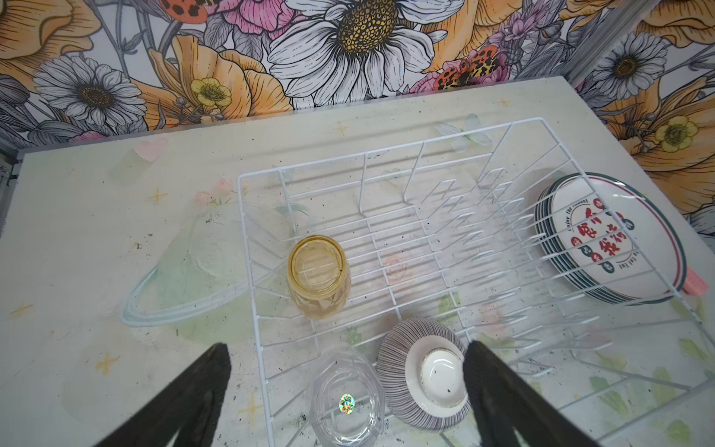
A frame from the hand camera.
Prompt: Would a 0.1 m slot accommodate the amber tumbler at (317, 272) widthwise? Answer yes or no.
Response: Yes

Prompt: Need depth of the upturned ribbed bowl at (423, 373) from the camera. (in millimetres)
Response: It's roughly 251 mm from the lens.

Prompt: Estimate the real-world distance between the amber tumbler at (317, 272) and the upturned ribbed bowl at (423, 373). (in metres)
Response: I get 0.142 m.

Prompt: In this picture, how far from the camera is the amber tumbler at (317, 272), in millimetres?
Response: That's 256 mm.

